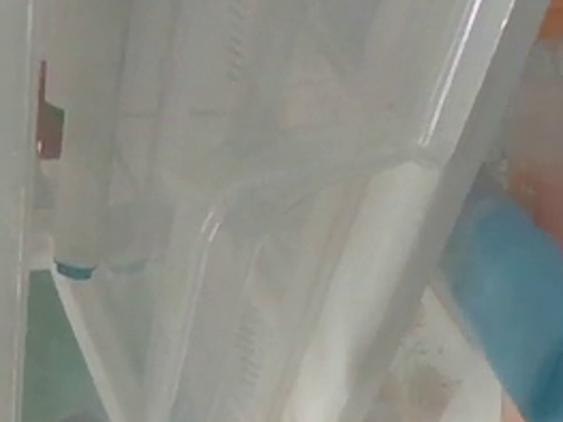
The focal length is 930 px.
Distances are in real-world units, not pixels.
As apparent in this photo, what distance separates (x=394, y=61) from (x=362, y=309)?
1.63 inches

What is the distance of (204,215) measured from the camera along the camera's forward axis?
13.5 centimetres

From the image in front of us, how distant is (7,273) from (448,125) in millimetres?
63

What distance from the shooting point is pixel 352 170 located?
0.465ft

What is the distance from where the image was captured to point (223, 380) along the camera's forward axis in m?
0.174

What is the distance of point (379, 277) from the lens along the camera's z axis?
149mm

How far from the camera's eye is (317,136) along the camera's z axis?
0.142m

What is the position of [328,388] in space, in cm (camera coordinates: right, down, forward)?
(0.9, 3.3, 16.9)

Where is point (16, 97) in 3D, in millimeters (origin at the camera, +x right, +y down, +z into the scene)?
(-27, -11, 100)

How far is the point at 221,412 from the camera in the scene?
18.4cm

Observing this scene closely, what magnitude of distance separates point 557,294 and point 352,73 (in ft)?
0.177

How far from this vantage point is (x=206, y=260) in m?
0.137

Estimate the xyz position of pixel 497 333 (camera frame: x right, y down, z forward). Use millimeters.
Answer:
(40, 22, 166)

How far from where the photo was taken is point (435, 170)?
0.135m

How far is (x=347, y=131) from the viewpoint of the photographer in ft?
0.468
